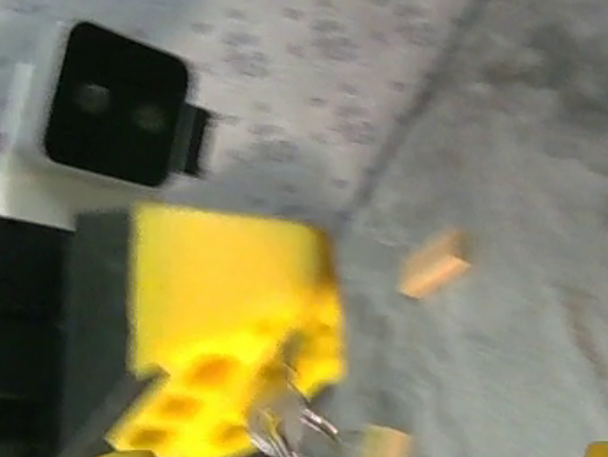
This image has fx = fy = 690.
**Question:** What's the distance between the padlock near (381, 452) and the point at (152, 25), in metres? Format: JSON
**Answer:** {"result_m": 0.416}

**Question:** Order the padlock near (381, 452) and the point at (369, 18) by distance to the camera: which is closest? Format: JSON
**Answer:** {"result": "padlock near (381, 452)"}

**Question:** Which is at less depth: the point at (249, 89) or the point at (577, 419)? Format: JSON
**Answer:** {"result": "point at (577, 419)"}

**Question:** Is it the case that the point at (379, 92) is closer to the camera than the point at (78, 412)? Format: JSON
**Answer:** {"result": false}

**Question:** At what distance from the camera does the point at (152, 25) appear, in metres? Format: JSON
**Answer:** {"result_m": 0.626}

